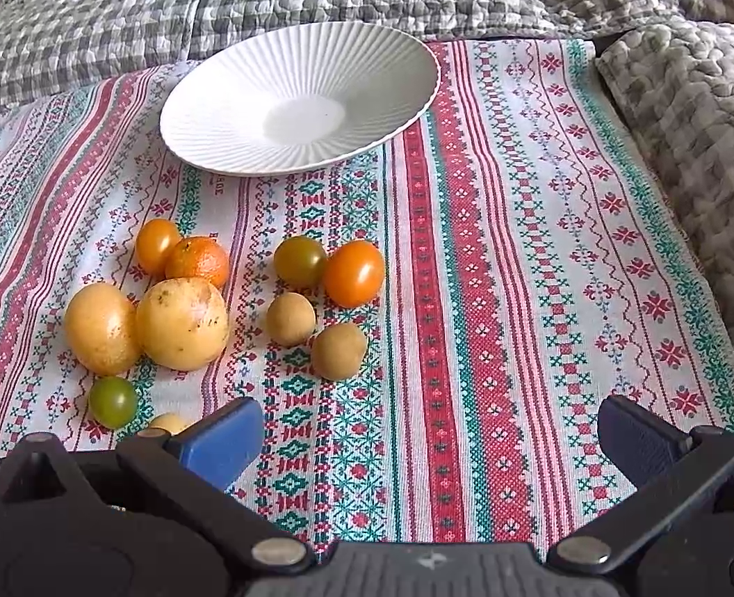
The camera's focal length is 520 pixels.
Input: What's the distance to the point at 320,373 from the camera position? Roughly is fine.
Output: 26 cm
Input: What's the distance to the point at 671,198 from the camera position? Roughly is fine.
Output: 32 cm
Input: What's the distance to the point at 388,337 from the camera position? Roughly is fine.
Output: 27 cm
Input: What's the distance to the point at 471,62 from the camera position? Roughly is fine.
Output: 40 cm
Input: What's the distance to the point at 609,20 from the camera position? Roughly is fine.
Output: 39 cm
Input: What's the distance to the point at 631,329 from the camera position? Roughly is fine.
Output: 25 cm
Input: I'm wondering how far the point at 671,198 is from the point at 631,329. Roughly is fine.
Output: 14 cm
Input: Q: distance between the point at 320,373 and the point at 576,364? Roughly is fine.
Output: 13 cm
